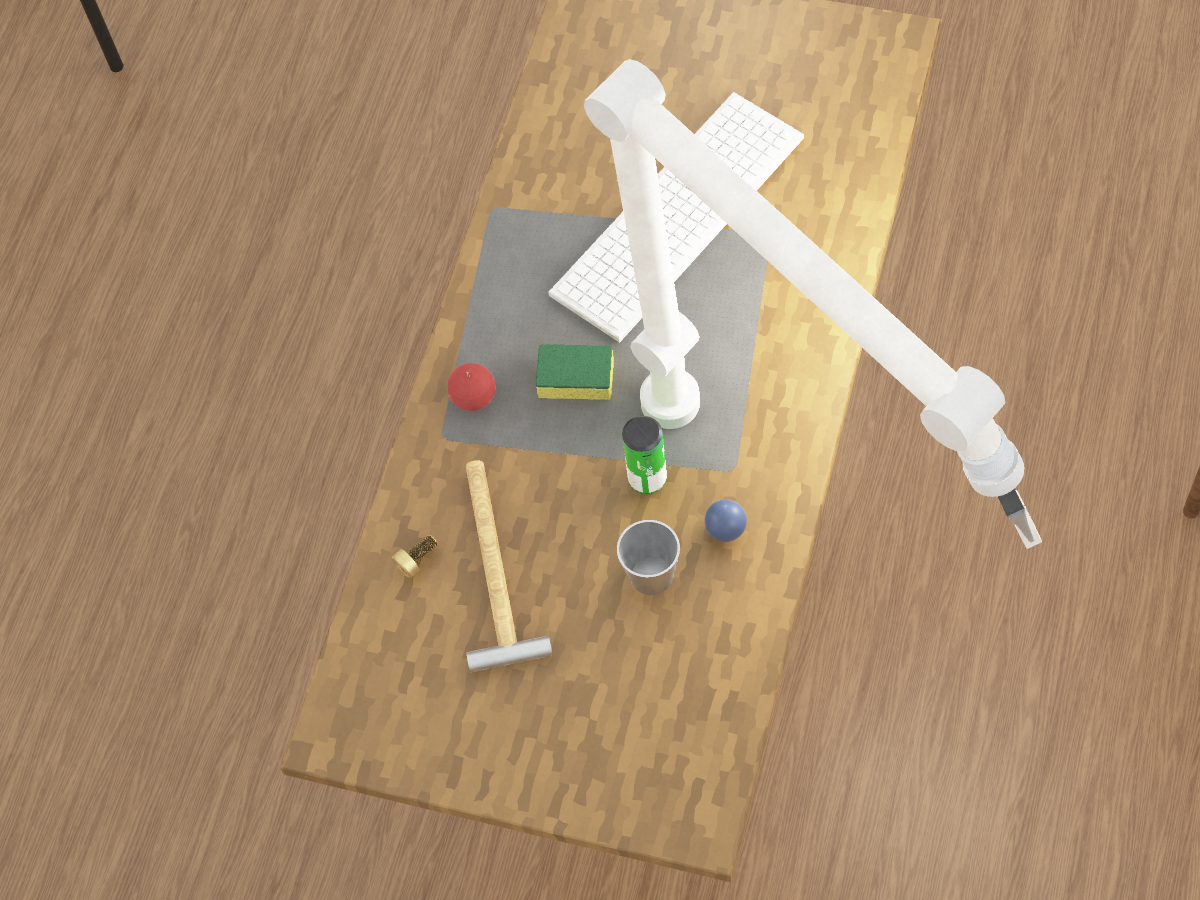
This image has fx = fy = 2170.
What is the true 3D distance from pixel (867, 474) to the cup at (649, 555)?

1.09 m

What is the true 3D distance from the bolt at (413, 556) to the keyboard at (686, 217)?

0.65 m

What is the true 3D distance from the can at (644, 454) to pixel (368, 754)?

0.53 m

